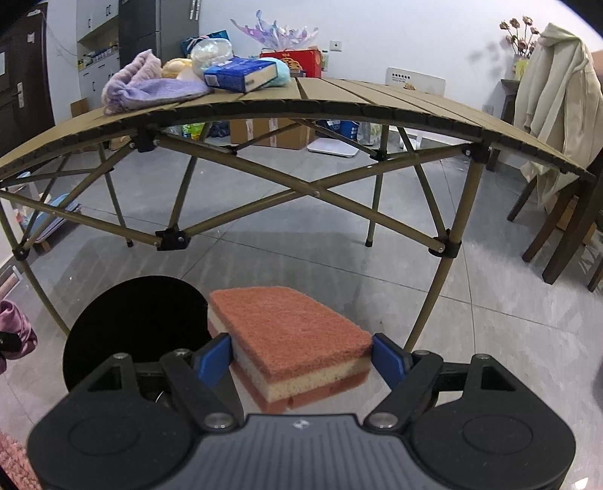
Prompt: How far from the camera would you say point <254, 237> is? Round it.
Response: 91 centimetres

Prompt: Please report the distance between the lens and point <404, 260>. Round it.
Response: 85 centimetres

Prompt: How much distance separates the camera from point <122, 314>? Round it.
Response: 37 centimetres

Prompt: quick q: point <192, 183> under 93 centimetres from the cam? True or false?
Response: False

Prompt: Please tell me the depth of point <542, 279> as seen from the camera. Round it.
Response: 80 centimetres

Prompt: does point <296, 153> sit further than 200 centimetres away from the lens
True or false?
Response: False

